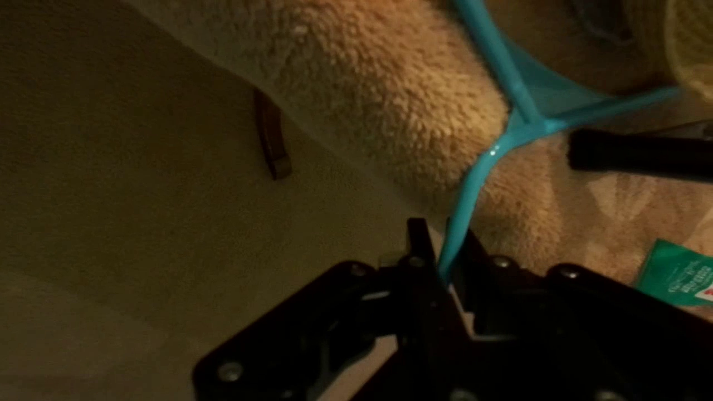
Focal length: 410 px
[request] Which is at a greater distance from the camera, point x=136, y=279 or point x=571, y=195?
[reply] Point x=136, y=279
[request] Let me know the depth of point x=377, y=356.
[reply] Approximately 116.3 centimetres
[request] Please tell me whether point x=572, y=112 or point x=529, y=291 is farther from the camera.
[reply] Point x=572, y=112
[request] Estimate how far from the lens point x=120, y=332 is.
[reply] Approximately 78.7 centimetres
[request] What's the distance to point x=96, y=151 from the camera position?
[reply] Approximately 70.3 centimetres
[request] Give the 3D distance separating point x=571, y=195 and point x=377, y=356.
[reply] Approximately 108.8 centimetres
